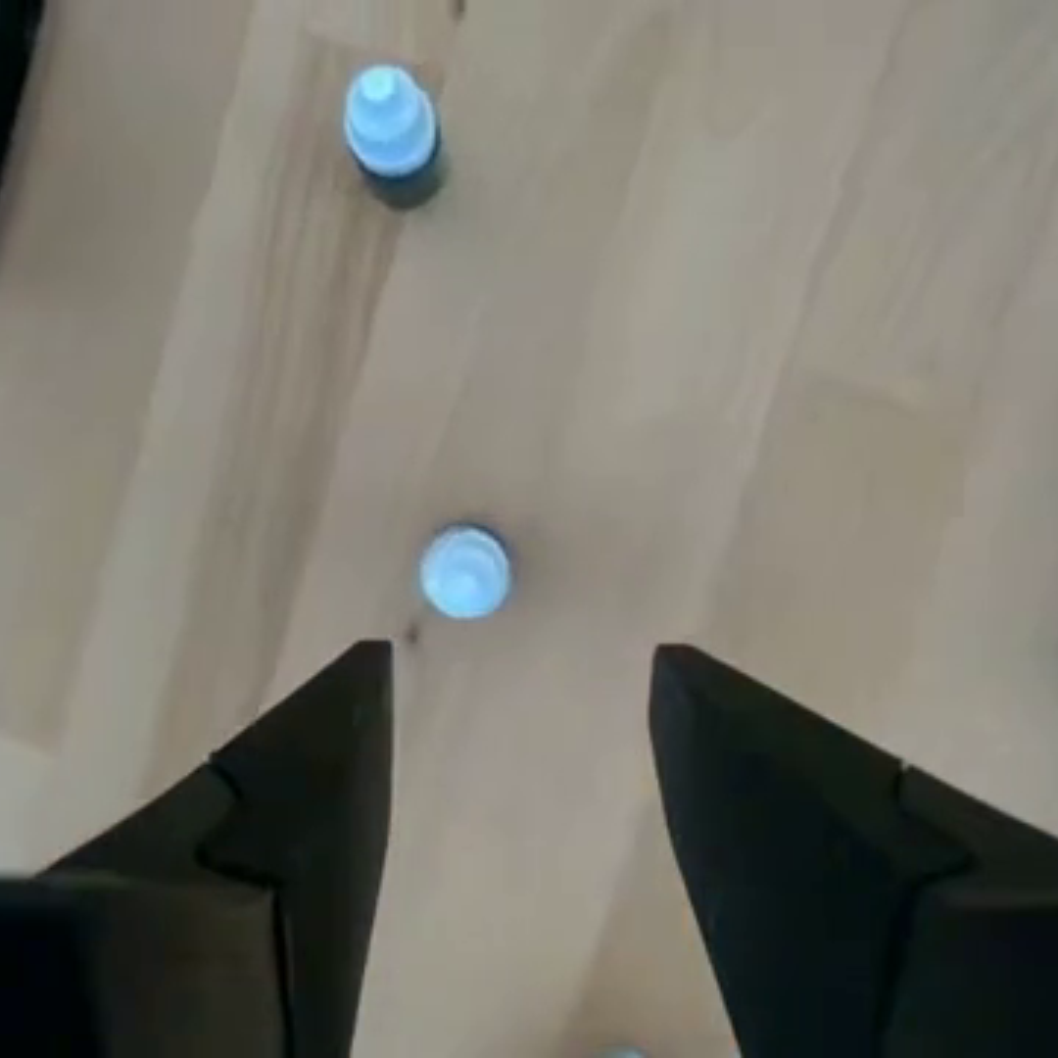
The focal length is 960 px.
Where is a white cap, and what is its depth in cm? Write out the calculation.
Pixel: (392, 127)
Edges: (390, 66), (390, 174)
Size in the image = 174 − 66 = 108 px
Real size ≈ 2.0 cm
Distance from the camera = focal length × real size ÷ size in the image = 960 × 2.0 ÷ 108 = 17.8 cm
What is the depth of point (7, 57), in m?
0.22
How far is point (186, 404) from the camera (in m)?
0.23
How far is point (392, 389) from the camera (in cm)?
22.4
